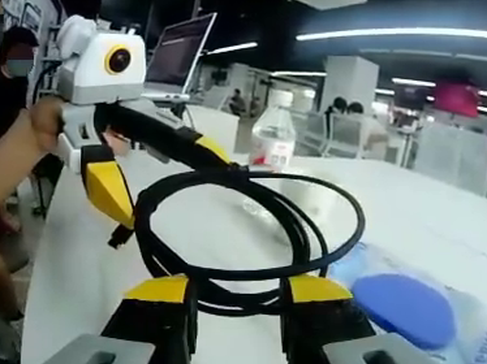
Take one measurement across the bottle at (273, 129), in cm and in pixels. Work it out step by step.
Real size ≈ 5.8 cm
Endpoints: (253, 127), (294, 132)
Size in pixels = √((294 − 253)² + (132 − 127)²) = 41 px
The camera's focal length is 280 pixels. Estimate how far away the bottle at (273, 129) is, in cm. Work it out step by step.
Distance = focal length × real size ÷ size in pixels = 280 × 5.8 ÷ 41 = 39.6 cm
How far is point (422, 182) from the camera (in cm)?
80.2
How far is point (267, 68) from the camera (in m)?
5.445
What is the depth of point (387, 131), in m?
3.265
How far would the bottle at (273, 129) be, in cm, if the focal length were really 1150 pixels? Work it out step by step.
Distance = focal length × real size ÷ size in pixels = 1150 × 5.8 ÷ 41 = 162.7 cm
